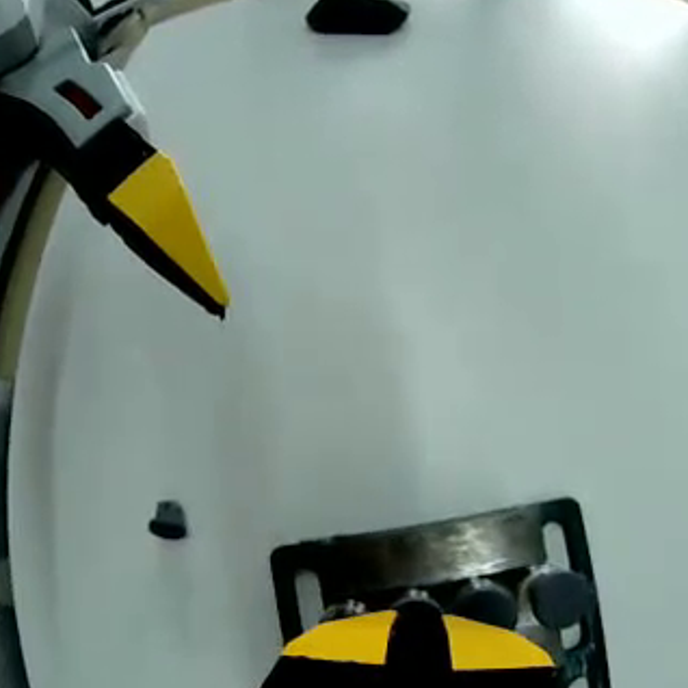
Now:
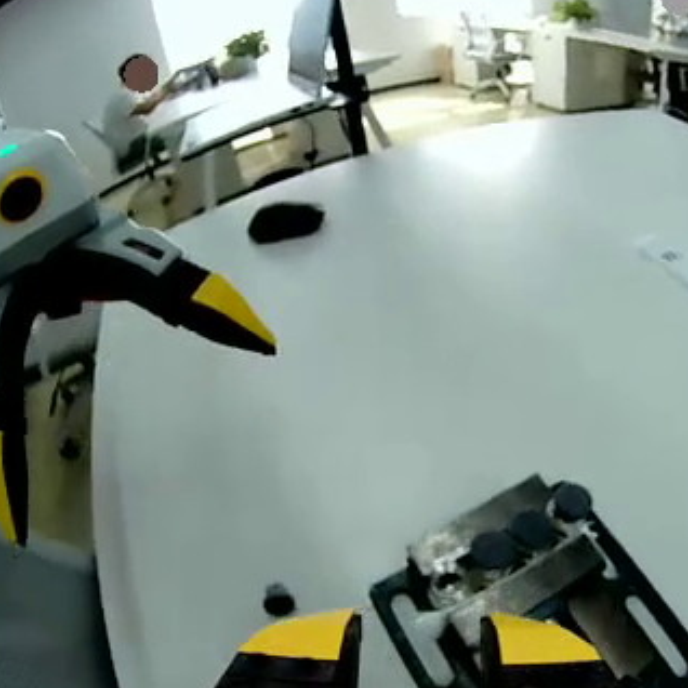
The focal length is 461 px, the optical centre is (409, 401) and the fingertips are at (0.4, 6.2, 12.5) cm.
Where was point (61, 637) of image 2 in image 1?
out of view
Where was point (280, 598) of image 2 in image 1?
[174, 526]
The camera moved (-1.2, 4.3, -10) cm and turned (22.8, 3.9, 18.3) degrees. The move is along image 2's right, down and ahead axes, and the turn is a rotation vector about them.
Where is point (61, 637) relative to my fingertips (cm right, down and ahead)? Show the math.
Same point in image 1: out of view, so can't triangulate
Depth ≈ 21.1 cm
Right of the camera ≈ -23.2 cm
Down from the camera ≈ 15.7 cm
Offset = (right, down, depth) - fingertips = (-23.2, 15.7, 21.1) - (0.4, 6.2, 12.5) = (-23.6, 9.5, 8.6) cm
Is that point where the fingertips would close? no
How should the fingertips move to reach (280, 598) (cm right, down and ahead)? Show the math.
Same point in image 1: (174, 526)
Lens distortion: large, but it mostly cancels out here
Corrected for the turn = (174, 526) rotated by (-22.8, -3.9, -18.3) degrees = (165, 875)
Shift in y = 875 - 598 = 277 px
Pixels from centre = 875 - 401 = 474 px
Depth = (focal length · move down - pixels from centre · move ahead) / shift = (461 · 4.3 - 474 · (-10)) / 277 = (1982.3 - (-4740)) / 277 = 6722.3 / 277 = 24.3 cm
Right of the camera ≈ -7.5 cm
Down from the camera ≈ 11.5 cm
Offset = (right, down, depth) - fingertips = (-7.5, 11.5, 24.3) - (0.4, 6.2, 12.5) = (-7.9, 5.3, 11.8) cm
Is that point where the fingertips would close? no
